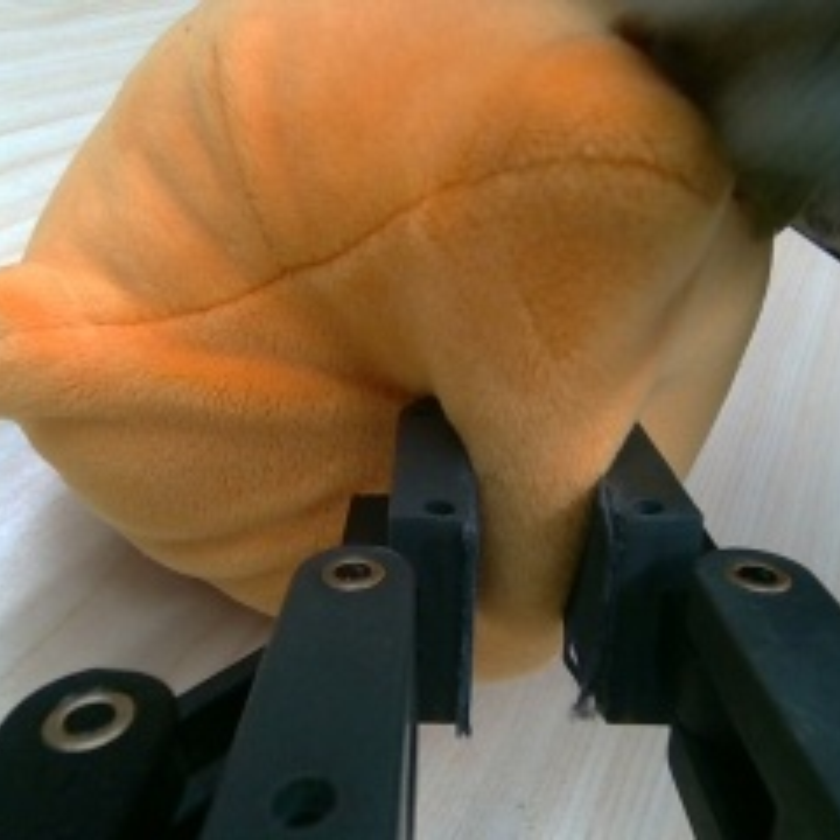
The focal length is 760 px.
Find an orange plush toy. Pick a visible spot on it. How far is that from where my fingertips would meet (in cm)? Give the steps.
Where the fingertips would meet: at (509, 470), depth ≈ 11.4 cm
Orange plush toy: at (390, 208), depth ≈ 7.9 cm
Forward = object depth - fingertip depth = 7.9 - 11.4 = -3.5 cm
Right of the fingertips ≈ -1.5 cm
Down from the fingertips ≈ -3.0 cm
Straight-line distance = √(forward² + right² + down²) = √((-3.5)² + (-1.5)² + (-3.0)²) = 4.8 cm
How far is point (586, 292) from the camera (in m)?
0.077
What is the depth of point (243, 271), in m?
0.090
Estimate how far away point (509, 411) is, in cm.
8.3
